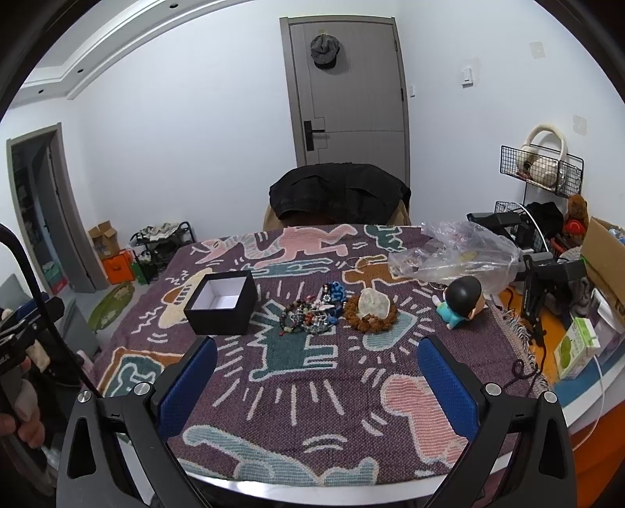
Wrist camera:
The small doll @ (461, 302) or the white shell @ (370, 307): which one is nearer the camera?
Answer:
The small doll
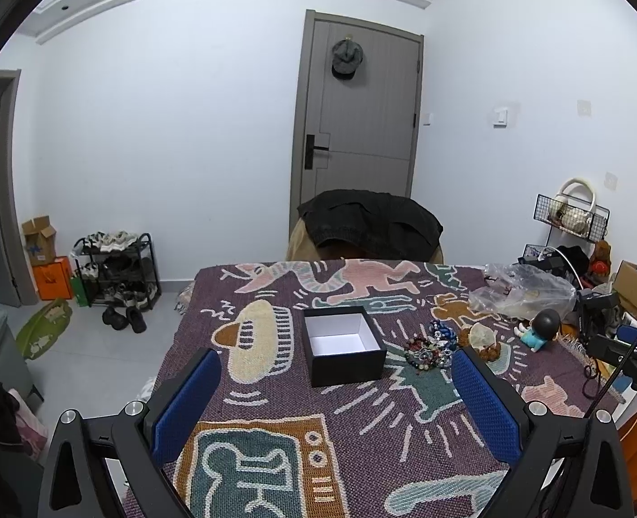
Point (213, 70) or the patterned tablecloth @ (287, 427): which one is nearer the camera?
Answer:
The patterned tablecloth @ (287, 427)
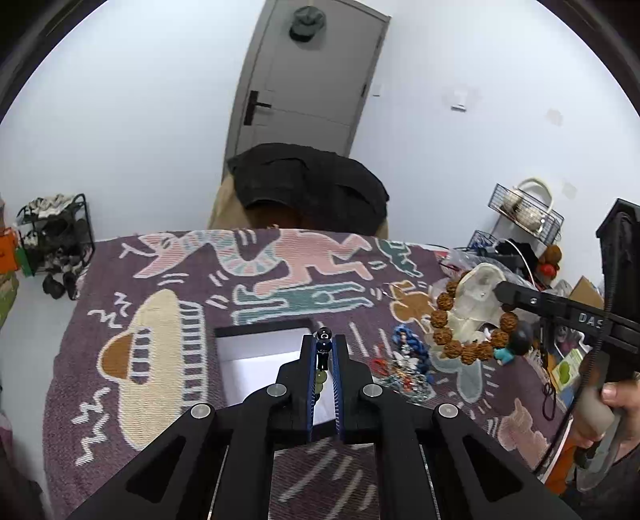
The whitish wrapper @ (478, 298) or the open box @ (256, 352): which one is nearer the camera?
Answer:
The whitish wrapper
